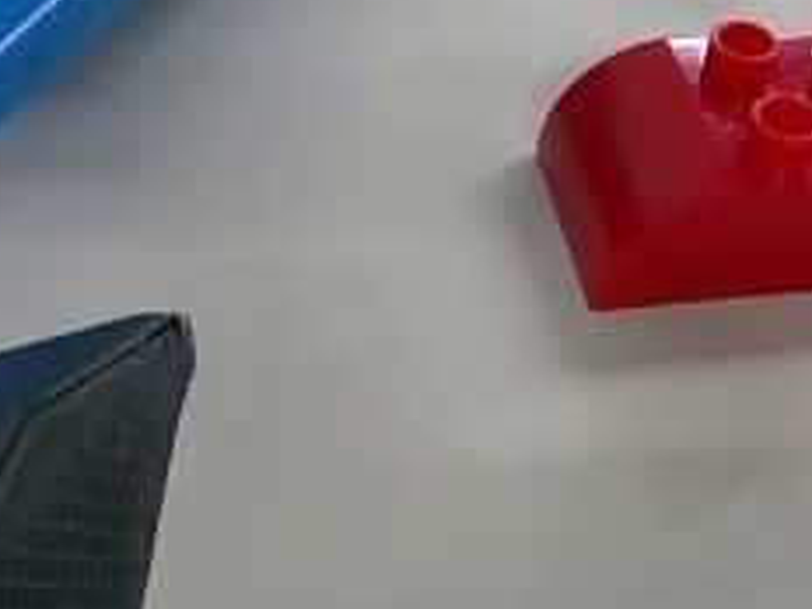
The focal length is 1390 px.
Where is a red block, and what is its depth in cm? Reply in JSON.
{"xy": [750, 159], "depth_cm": 17.1}
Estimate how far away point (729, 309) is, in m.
0.183
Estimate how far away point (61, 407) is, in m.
0.078
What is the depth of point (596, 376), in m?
0.173
